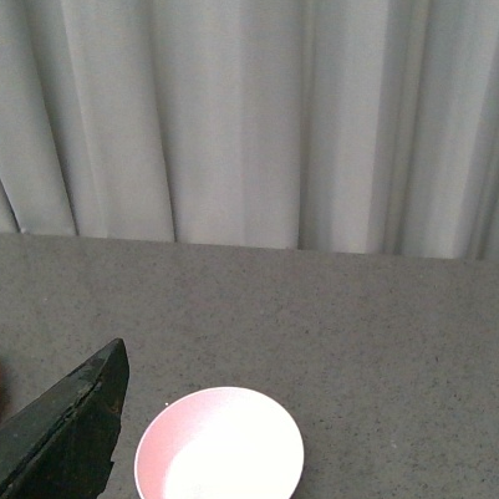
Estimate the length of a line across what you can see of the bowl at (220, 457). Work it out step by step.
Actual size ≈ 12.4 cm
Edge pixels: (136, 459), (303, 459)
Size in pixels = 303 - 136 = 167 px
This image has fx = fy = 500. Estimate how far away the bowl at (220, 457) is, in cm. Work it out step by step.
Depth = focal length · actual size / size in pixels = 500 · 12.4 / 167 = 37.1 cm
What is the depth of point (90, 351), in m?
0.511
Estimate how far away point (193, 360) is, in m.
0.503
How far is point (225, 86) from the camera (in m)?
0.583
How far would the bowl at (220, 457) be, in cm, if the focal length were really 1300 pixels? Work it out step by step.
Depth = focal length · actual size / size in pixels = 1300 · 12.4 / 167 = 96.5 cm
